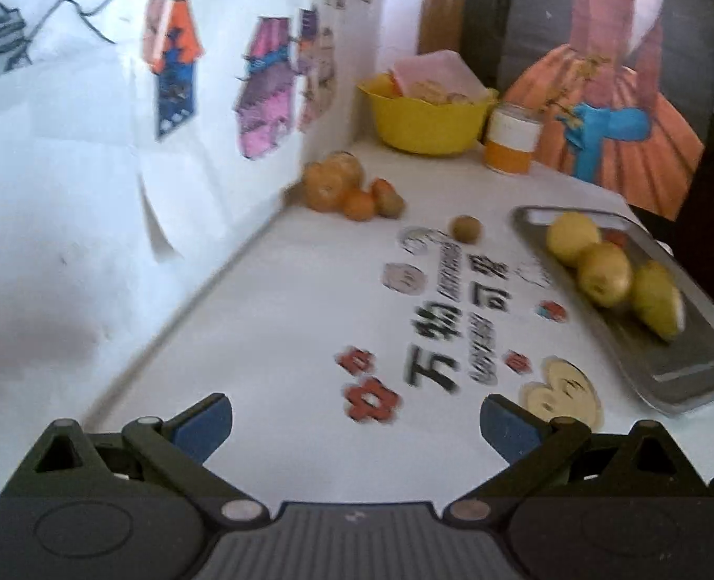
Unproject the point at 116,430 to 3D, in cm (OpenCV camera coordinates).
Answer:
(-12.8, 7.4, 16.9)

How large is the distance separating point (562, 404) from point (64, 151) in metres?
0.306

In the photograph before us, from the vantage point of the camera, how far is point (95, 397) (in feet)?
0.570

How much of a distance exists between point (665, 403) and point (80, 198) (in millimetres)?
374

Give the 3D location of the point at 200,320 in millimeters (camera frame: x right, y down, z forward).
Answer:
(-105, 20, 247)

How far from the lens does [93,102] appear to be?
130 mm

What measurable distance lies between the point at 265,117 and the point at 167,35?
0.409 ft

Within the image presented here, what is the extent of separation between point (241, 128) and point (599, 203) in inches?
21.76

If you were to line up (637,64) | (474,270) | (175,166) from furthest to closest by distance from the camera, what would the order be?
(637,64) > (474,270) > (175,166)

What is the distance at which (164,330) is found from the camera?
232mm

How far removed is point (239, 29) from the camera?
0.676 feet

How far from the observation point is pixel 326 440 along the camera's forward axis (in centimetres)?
18.9

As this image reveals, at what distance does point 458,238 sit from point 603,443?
308 mm

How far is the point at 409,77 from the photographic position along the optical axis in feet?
1.614

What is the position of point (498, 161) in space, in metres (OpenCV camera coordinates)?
(0.218, -0.199, 0.553)

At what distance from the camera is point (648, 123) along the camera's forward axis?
699 mm

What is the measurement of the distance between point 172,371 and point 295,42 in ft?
0.873

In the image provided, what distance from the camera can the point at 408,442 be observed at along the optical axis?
19.3 cm

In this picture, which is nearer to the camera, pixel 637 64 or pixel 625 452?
pixel 625 452

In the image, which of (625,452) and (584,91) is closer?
(625,452)

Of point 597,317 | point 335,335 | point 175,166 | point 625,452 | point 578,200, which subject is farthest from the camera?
point 578,200

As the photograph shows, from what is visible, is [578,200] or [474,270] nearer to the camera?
[474,270]

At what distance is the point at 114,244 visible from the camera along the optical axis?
0.568ft
